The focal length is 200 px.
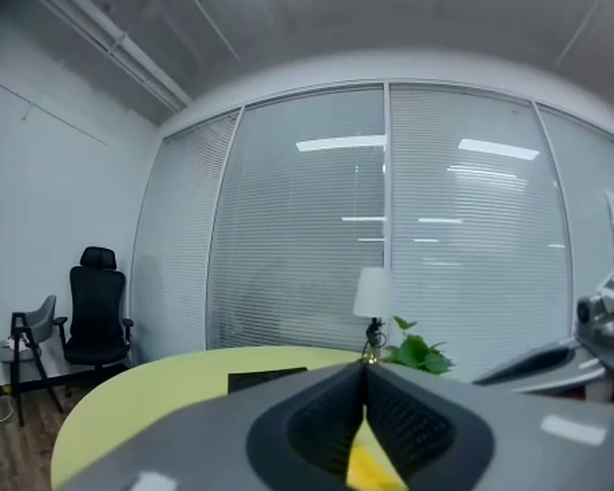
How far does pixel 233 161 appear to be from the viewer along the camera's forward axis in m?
1.395

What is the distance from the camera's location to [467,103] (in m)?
0.902

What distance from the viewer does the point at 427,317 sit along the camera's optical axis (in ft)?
2.575

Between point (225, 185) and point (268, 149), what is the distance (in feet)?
1.221

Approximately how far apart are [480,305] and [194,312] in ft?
5.439

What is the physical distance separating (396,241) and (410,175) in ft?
1.216

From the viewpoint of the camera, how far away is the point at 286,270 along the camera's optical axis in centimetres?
108.8

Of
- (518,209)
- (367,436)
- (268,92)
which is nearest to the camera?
(367,436)

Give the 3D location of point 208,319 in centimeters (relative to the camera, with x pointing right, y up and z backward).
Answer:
(-64.0, -44.7, -121.9)

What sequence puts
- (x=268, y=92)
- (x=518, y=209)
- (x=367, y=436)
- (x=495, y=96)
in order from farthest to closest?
(x=268, y=92) → (x=495, y=96) → (x=518, y=209) → (x=367, y=436)

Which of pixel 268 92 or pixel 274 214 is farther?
pixel 268 92

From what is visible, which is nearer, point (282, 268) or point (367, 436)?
point (367, 436)

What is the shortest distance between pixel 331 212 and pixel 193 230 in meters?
0.978

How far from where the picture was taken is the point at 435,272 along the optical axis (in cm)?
81.2

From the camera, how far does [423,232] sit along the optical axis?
870mm

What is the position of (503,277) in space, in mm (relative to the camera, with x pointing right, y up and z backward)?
(932, -142, -673)

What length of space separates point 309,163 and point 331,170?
145mm

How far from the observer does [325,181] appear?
3.647 feet

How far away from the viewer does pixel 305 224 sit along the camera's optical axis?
1101 mm

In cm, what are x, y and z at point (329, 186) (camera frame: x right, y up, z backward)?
(11.7, 32.5, -109.6)

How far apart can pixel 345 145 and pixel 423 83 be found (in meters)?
0.724

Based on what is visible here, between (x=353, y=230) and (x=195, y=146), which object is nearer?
(x=353, y=230)

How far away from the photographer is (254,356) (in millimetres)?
776
